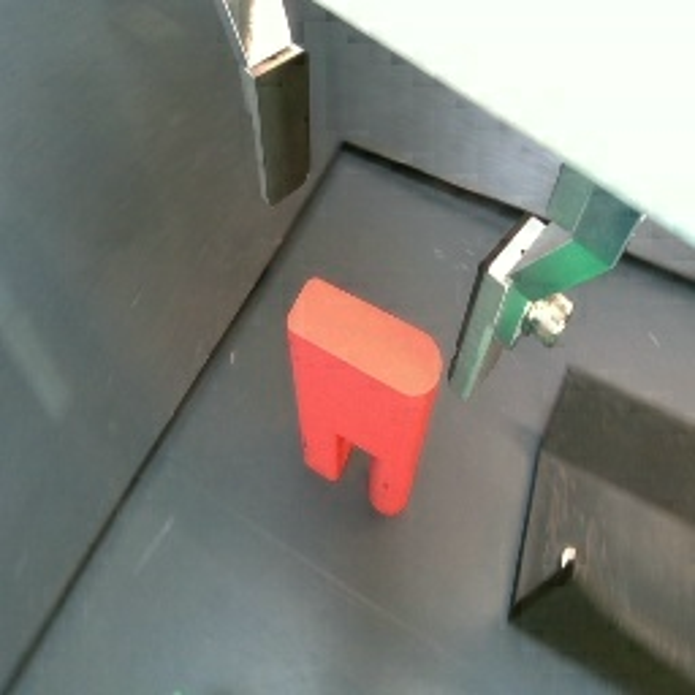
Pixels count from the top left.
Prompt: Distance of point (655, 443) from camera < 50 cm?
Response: Yes.

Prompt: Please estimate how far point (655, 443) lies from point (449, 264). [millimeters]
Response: 156 mm.

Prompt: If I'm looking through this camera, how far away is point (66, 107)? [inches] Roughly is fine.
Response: 9 in.

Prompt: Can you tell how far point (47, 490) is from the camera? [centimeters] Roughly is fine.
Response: 21 cm.

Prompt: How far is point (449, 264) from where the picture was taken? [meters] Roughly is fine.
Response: 0.32 m.

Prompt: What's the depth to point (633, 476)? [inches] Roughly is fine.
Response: 9 in.

